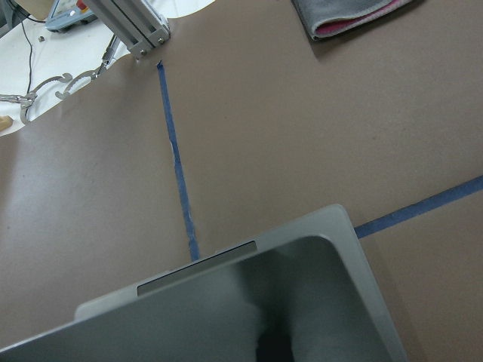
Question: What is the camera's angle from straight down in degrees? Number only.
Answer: 36

